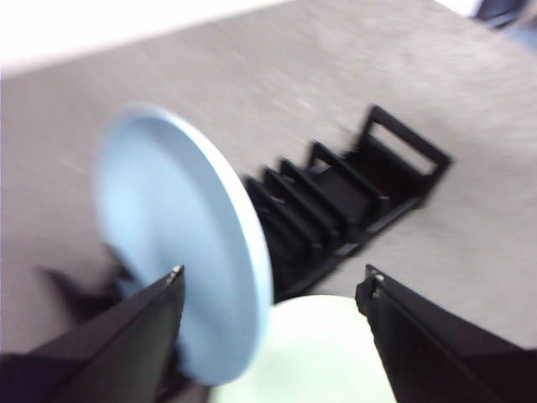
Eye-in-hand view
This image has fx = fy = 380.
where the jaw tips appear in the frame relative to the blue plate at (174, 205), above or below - Below.
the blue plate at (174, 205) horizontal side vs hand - Left.
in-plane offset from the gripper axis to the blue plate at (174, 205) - Left by 0.079 metres; down by 0.036 metres.
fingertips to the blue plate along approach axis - 0.166 metres.
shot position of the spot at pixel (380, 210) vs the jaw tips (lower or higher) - Higher.
